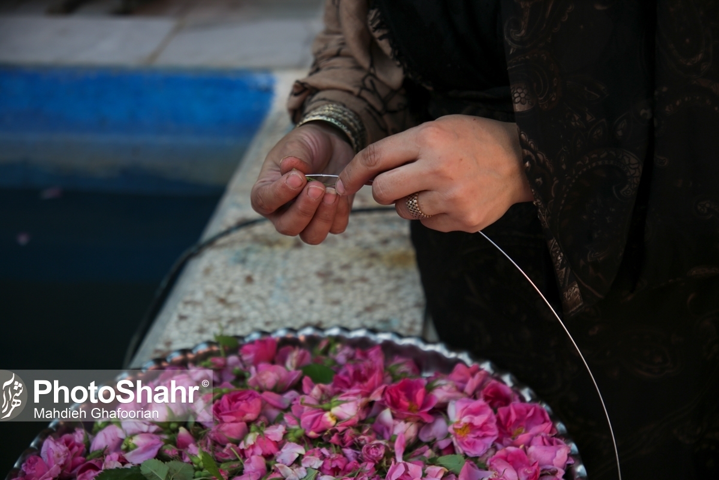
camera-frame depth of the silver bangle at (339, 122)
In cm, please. 92.9 centimeters.
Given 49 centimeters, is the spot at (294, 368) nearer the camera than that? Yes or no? No.
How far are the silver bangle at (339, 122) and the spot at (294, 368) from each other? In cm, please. 24.3 centimeters.
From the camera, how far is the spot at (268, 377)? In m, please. 0.852 meters.
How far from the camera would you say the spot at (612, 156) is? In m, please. 0.751 meters.
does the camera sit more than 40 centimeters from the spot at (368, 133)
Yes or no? Yes.
